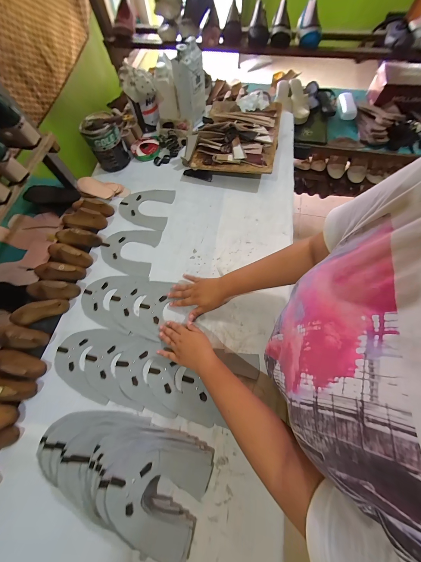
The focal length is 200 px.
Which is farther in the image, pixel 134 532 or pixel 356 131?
pixel 356 131

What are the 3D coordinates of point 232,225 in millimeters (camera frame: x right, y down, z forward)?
(67, -168, 606)

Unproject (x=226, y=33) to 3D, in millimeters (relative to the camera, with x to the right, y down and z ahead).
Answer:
(62, -932, 759)

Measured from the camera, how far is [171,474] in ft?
1.227

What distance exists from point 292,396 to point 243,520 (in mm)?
355

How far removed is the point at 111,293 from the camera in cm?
53.4

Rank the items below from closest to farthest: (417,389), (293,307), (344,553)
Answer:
(417,389), (344,553), (293,307)

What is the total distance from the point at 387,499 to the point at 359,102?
1.495m

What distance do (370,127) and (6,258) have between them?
5.246 feet

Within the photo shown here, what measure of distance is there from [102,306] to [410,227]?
0.581 metres

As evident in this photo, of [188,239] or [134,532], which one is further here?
[188,239]

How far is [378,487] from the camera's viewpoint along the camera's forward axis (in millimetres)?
128

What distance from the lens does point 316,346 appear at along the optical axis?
20.1cm

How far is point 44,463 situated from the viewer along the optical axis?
15.36 inches

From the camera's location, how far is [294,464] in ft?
0.793

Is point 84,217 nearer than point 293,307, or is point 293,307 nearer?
point 293,307

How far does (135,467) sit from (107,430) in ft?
0.306

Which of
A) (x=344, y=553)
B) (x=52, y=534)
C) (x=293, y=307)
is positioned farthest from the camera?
(x=52, y=534)

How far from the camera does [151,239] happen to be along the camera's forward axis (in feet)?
1.943

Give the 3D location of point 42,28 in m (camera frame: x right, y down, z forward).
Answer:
(-0.728, -1.092, 0.870)

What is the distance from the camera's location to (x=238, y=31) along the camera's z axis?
2.476 ft

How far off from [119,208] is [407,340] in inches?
27.88

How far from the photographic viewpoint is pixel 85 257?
549 mm
